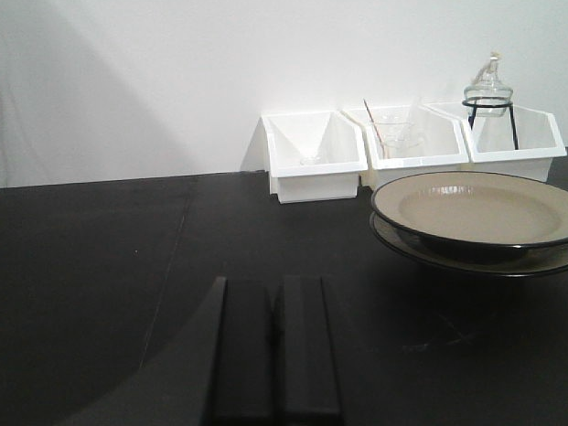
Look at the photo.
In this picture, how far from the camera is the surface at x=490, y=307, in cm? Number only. 45.3
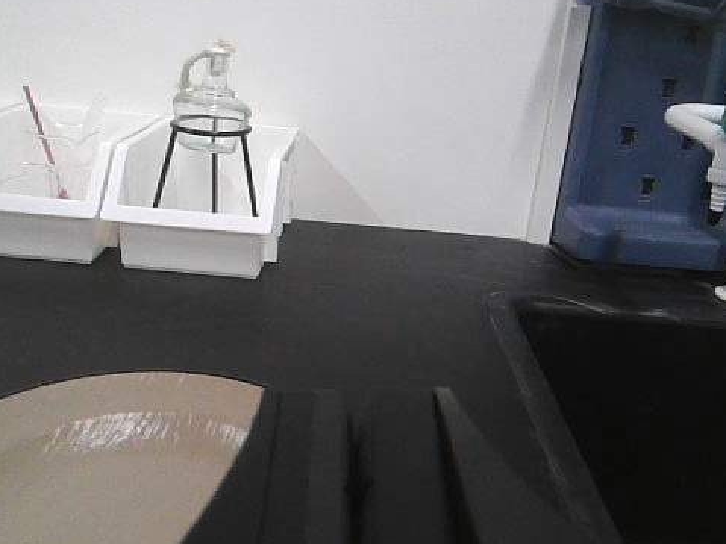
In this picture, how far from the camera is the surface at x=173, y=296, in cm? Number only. 66.1
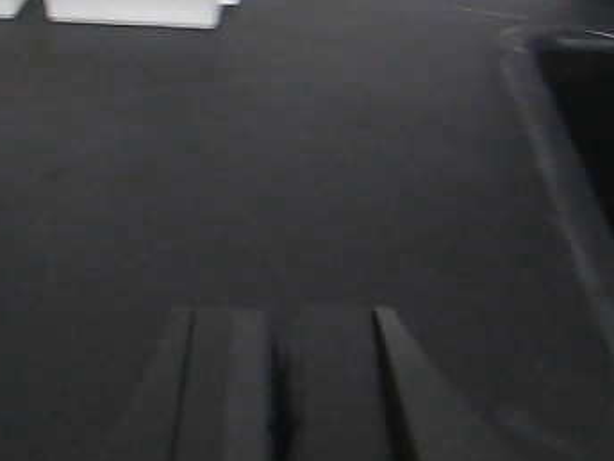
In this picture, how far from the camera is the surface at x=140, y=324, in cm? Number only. 40.8
